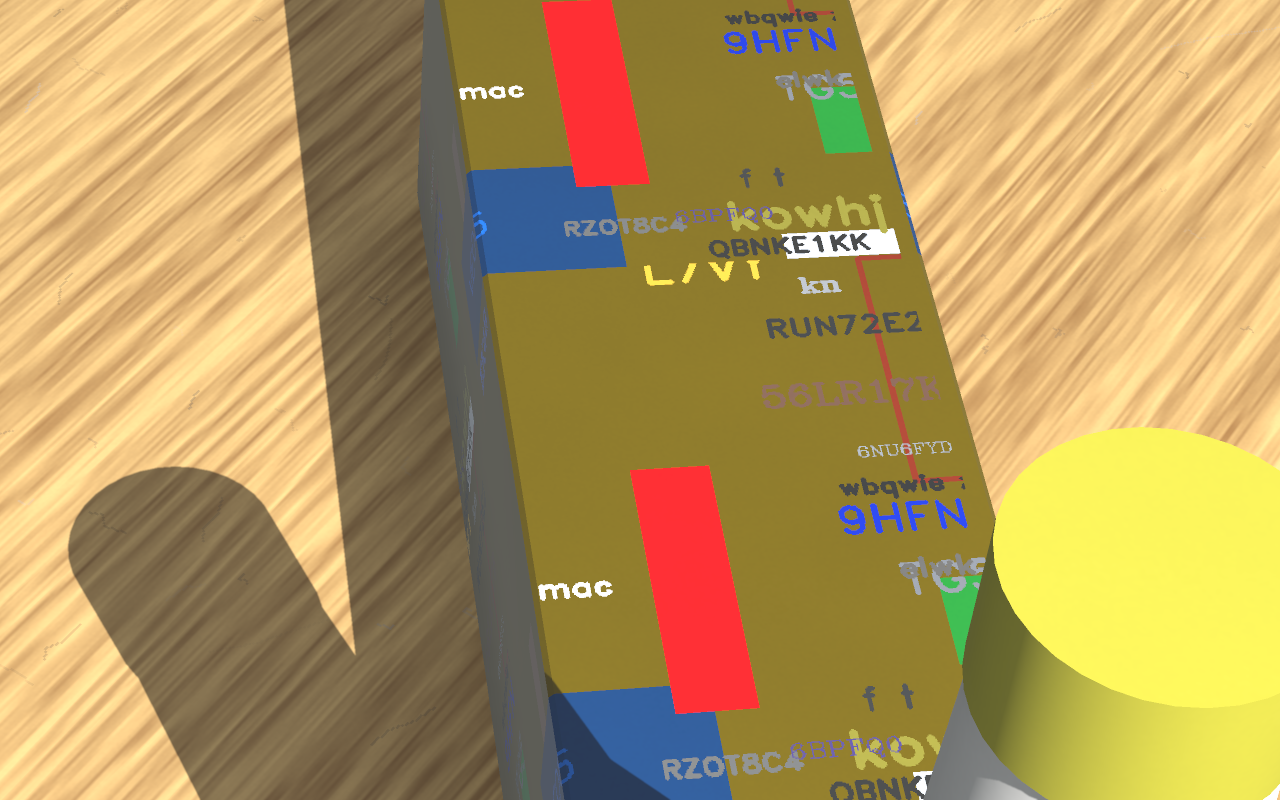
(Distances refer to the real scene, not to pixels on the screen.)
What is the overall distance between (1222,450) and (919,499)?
0.213 meters

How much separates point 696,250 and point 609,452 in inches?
1.82

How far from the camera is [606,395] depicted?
0.501m

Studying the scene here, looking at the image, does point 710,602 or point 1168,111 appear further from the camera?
point 1168,111

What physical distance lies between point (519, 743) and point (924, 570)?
6.9 cm

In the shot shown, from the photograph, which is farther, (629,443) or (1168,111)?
(1168,111)

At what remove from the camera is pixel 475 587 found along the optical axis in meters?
0.555

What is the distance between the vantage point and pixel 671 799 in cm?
45.1

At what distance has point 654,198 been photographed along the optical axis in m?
0.531

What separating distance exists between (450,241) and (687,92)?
0.050 m

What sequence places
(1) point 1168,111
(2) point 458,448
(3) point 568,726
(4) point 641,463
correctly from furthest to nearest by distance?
(1) point 1168,111, (2) point 458,448, (4) point 641,463, (3) point 568,726

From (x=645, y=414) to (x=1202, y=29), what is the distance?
223 millimetres

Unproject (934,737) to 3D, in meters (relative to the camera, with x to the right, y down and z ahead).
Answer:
(0.042, 0.048, 0.462)

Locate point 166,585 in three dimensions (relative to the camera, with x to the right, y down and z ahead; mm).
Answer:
(-80, 31, 555)

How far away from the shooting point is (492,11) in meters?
0.559

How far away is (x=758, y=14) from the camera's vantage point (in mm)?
564

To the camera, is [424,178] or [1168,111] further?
[1168,111]

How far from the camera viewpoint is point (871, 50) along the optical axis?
0.661 metres

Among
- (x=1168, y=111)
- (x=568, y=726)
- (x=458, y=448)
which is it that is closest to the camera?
(x=568, y=726)

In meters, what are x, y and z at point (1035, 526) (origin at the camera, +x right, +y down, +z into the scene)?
(0.033, 0.011, 0.272)

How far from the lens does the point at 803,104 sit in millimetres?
549

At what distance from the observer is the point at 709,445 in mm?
496

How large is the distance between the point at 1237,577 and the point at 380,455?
323mm
